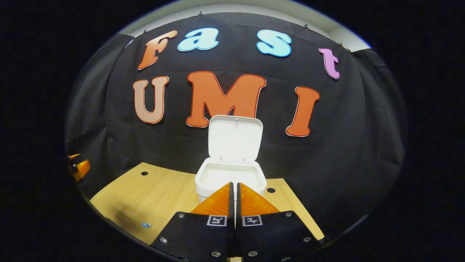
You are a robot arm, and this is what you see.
> Does the lid at [234, 131] measure wider than 12 centimetres across?
Yes
